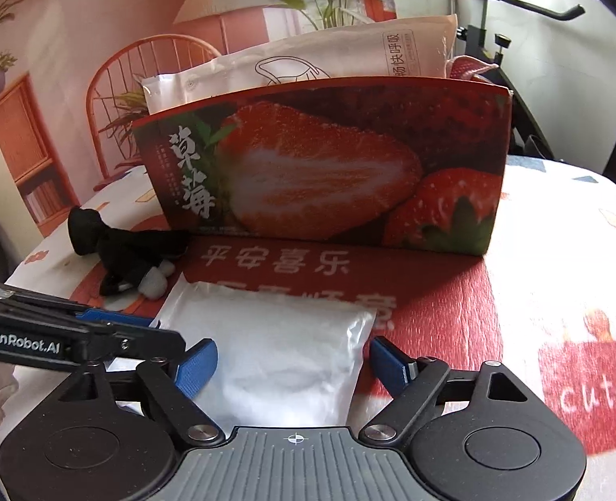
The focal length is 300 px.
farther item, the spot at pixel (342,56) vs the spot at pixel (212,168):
The spot at pixel (212,168)
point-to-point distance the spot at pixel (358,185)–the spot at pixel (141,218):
301 mm
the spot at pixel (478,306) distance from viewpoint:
176 mm
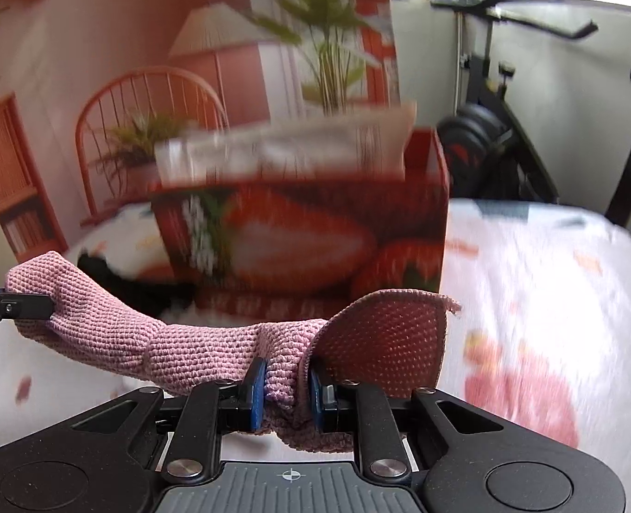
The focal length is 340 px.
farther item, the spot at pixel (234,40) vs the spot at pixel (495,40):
The spot at pixel (495,40)
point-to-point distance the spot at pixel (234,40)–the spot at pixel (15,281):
799 mm
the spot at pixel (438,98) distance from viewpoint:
1293 mm
